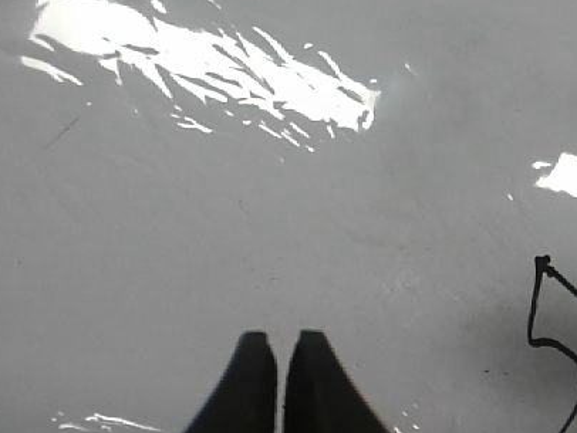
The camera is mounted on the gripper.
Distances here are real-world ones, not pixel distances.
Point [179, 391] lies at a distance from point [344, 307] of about 7.7 centimetres.
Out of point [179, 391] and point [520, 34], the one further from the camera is point [520, 34].
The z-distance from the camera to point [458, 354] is 32.1 centimetres.
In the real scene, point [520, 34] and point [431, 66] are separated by 6.9 centimetres, point to point.
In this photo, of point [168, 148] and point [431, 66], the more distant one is point [431, 66].
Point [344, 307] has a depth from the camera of 29.2 centimetres.
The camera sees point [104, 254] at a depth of 24.5 centimetres.
